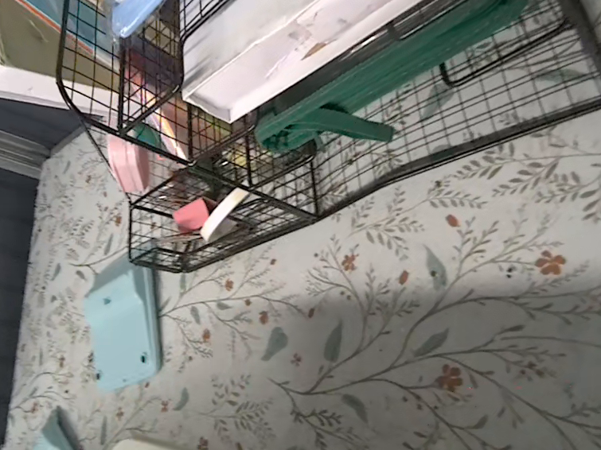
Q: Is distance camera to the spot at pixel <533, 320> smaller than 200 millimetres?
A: No
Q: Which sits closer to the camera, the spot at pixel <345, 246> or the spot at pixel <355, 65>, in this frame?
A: The spot at pixel <355, 65>
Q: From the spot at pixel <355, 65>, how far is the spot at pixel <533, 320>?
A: About 176 millimetres
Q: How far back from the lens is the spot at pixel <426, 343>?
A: About 396 millimetres
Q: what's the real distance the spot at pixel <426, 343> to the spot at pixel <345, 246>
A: About 94 millimetres
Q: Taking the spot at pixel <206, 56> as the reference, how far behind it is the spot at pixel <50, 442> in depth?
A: About 343 millimetres
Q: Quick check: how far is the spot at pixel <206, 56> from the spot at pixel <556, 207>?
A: About 226 millimetres
